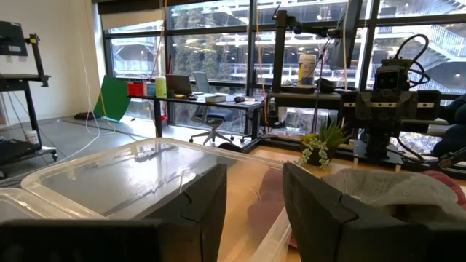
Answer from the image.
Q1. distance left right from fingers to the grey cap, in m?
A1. right: 0.240

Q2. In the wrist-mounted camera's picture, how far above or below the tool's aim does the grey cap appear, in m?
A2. down: 0.139

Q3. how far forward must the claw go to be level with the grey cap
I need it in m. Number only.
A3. 0.193

